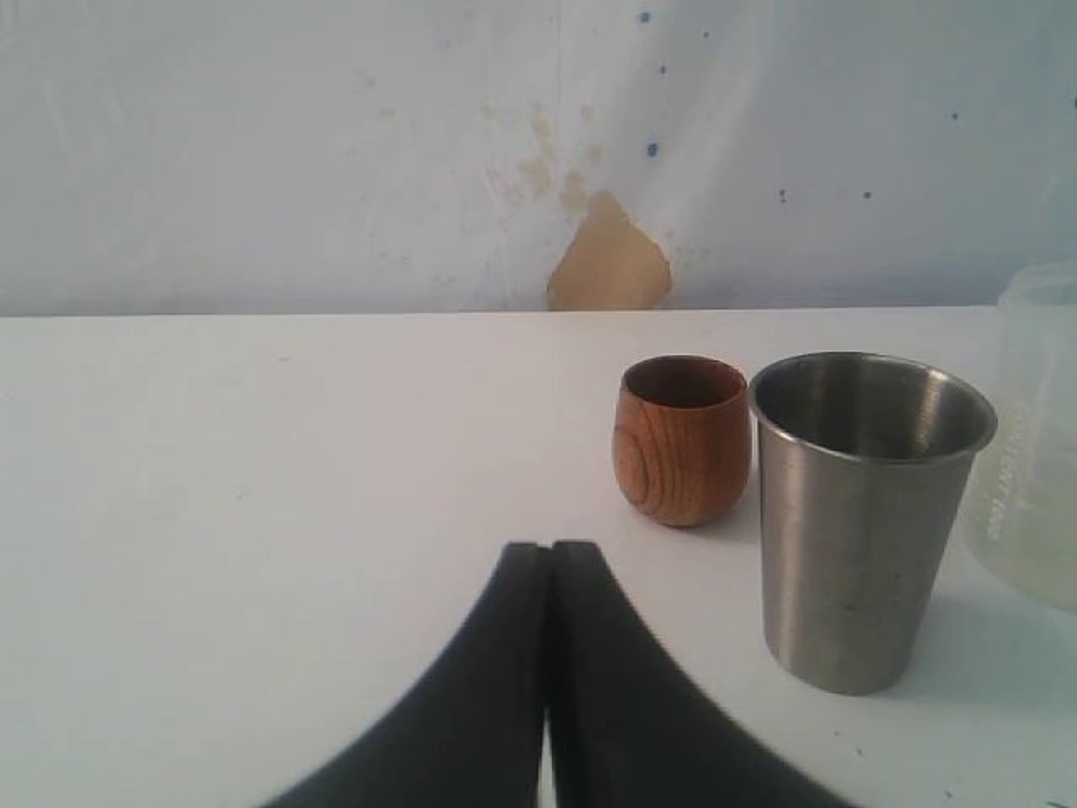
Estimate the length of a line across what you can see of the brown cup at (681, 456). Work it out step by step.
Physical size ≈ 9.1 cm
Edge pixels: (681, 356), (681, 526)
Size in pixels = 526 − 356 = 170 px
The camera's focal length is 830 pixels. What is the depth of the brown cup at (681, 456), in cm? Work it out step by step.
Depth = focal length × physical size ÷ size in pixels = 830 × 9.1 ÷ 170 = 44.4 cm
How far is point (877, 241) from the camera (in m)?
0.72
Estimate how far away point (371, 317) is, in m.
0.73
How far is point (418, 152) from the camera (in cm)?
69.8
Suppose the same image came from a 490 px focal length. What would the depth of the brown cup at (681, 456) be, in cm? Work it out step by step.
Depth = focal length × physical size ÷ size in pixels = 490 × 9.1 ÷ 170 = 26.2 cm
